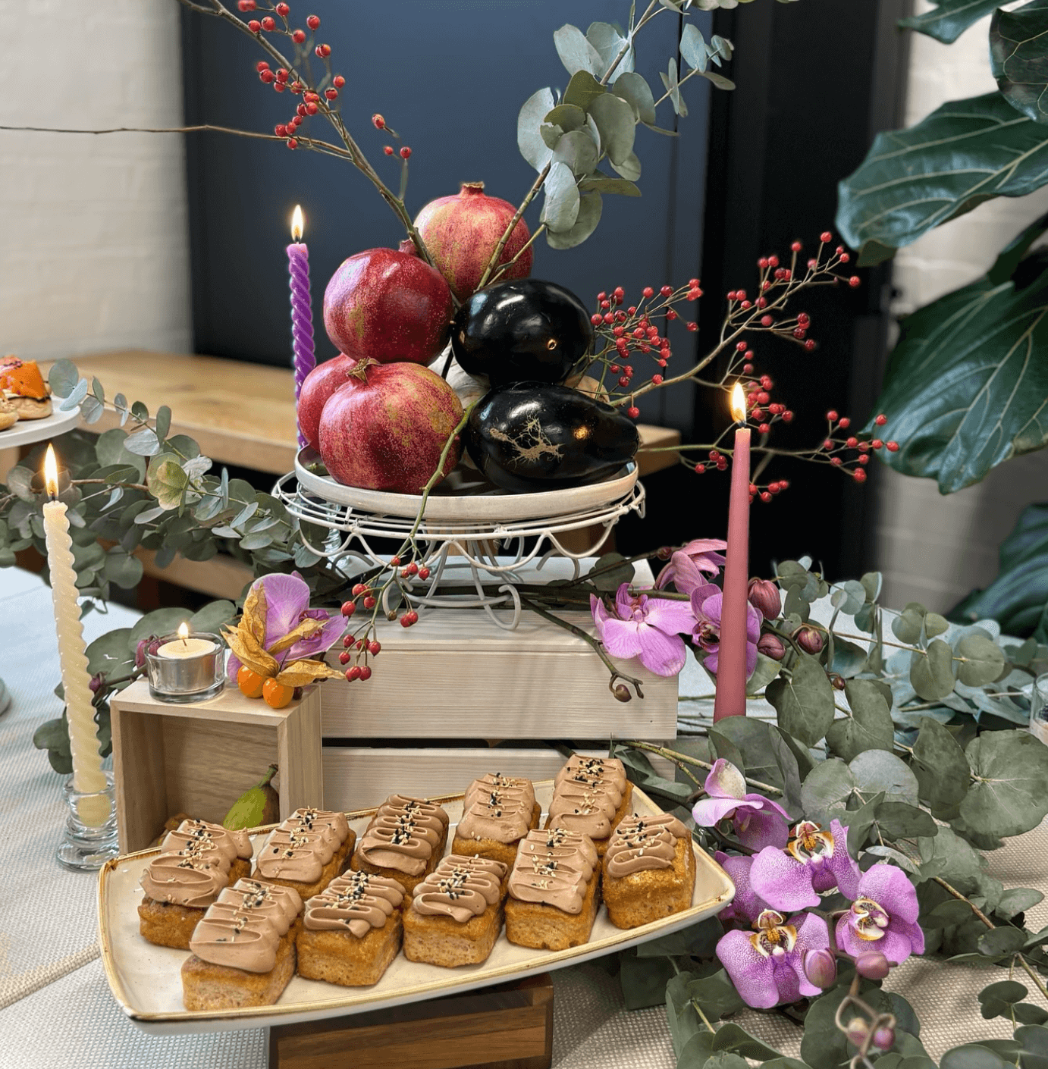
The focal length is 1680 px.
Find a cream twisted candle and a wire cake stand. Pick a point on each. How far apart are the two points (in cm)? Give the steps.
Cream twisted candle: pixel (73, 654), depth ~ 112.6 cm
Wire cake stand: pixel (459, 534), depth ~ 107.5 cm
Gap across the image ~ 27.2 cm
Depth gap = 112.6 - 107.5 = 5.1 cm
Distance = sqrt(gap across the image**2 + depth gap**2) = sqrt(27.2**2 + 5.1**2) = 27.7 cm
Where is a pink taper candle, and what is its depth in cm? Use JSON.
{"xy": [735, 578], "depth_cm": 105.6}
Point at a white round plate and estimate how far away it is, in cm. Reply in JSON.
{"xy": [465, 495], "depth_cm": 111.3}
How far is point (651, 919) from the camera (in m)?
0.964
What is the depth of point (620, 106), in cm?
109.7
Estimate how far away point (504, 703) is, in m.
1.150
